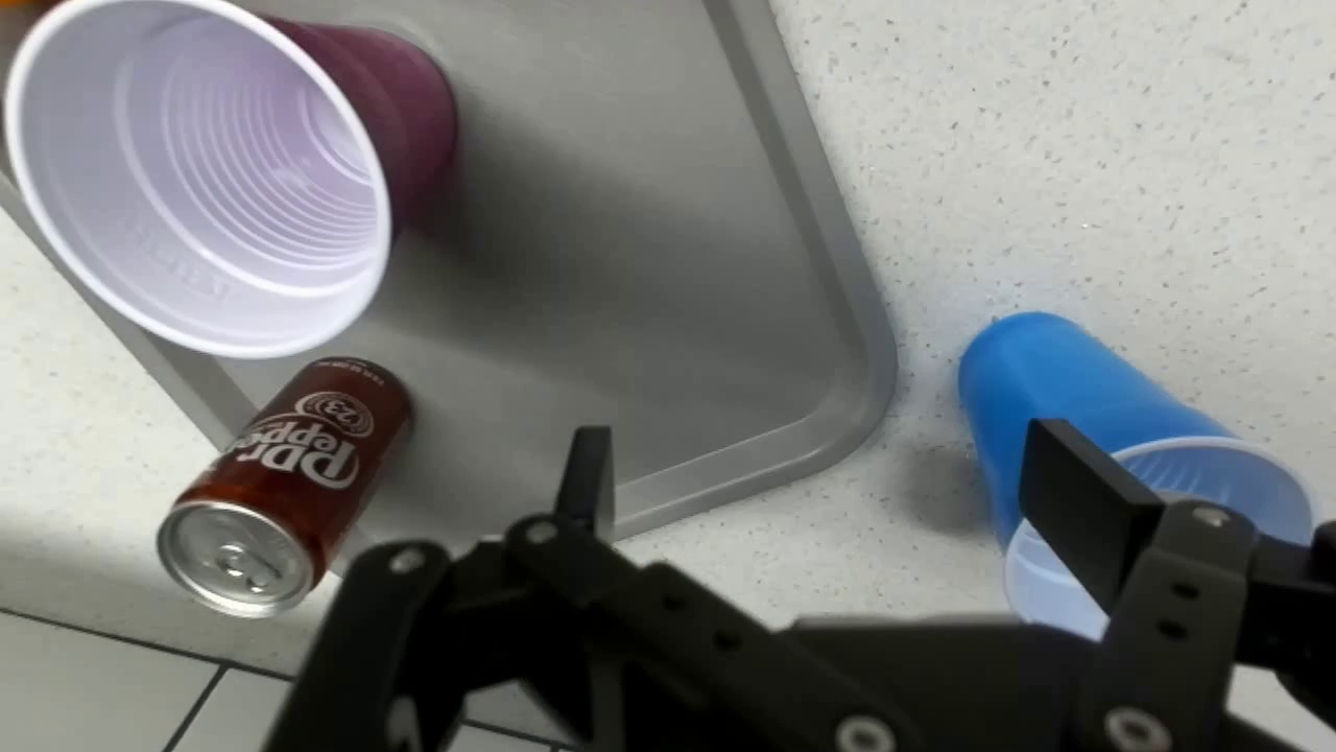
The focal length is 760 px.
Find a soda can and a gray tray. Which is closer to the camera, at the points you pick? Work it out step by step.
Soda can: pixel (288, 470), depth ≈ 27.7 cm
Gray tray: pixel (625, 261), depth ≈ 32.0 cm
Comparison: 27.7 < 32.0
Answer: soda can
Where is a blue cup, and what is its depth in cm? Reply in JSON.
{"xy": [1053, 377], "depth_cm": 26.9}
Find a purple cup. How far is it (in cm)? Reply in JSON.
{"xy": [230, 178], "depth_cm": 23.9}
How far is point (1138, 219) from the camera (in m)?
0.305
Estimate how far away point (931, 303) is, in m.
0.326
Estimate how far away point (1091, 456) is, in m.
0.138
